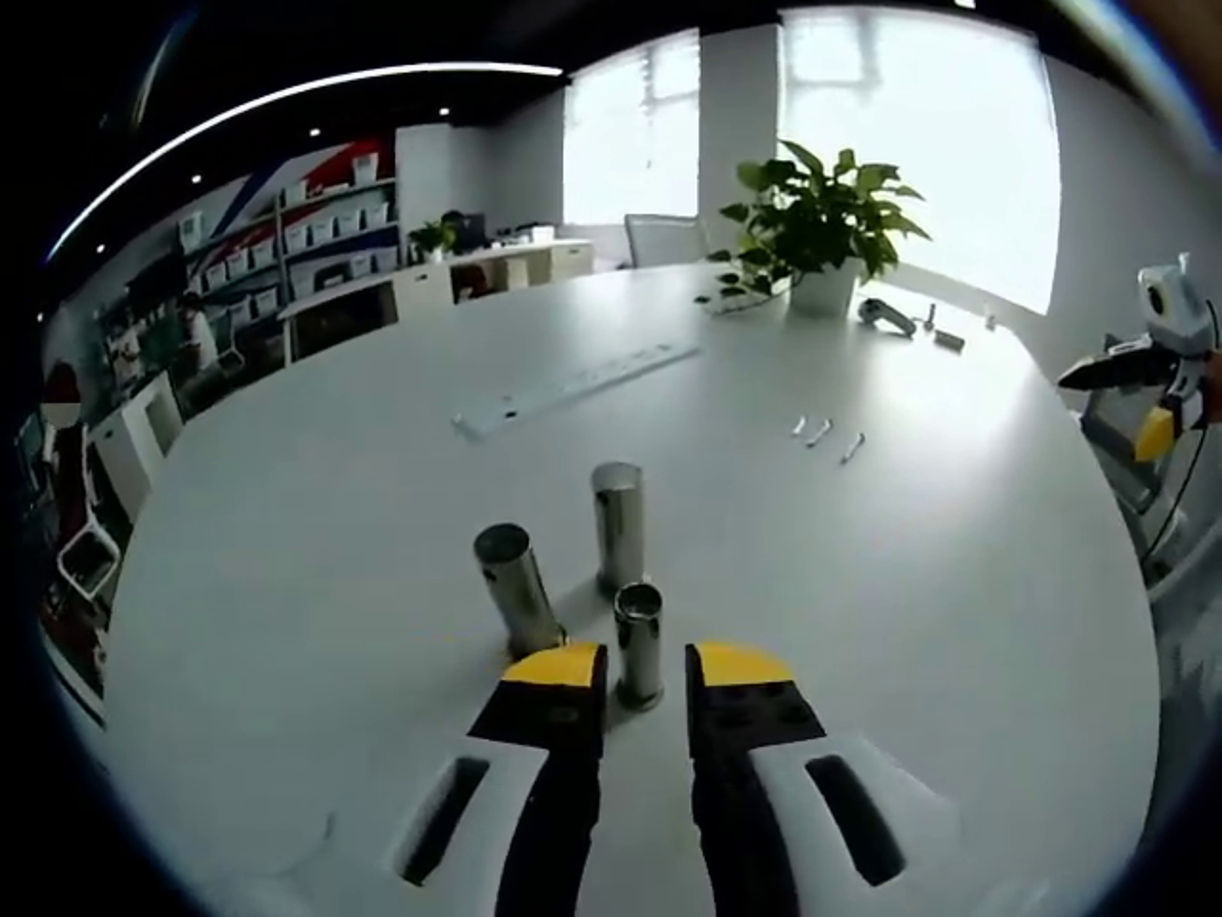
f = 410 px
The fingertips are 42 mm off the tabletop.
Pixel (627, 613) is 61 mm above the tabletop.
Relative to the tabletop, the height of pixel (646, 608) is 61 mm.
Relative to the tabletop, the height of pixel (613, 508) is 55 mm.
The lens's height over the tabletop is 156 mm.
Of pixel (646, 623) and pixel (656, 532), pixel (646, 623) is higher.
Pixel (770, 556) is 0 mm above the tabletop.
